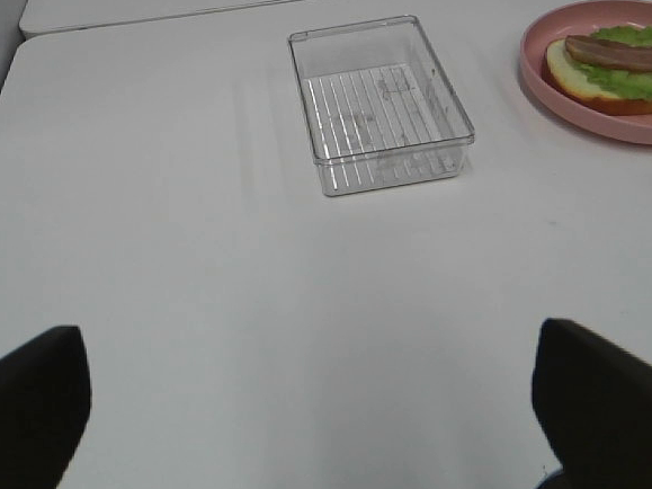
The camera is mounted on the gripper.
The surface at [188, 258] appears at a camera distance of 450 mm.
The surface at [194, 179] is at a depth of 504 mm.
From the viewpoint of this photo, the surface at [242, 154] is 521 mm away.
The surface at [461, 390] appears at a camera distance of 373 mm.
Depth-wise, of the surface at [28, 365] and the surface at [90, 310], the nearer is the surface at [28, 365].
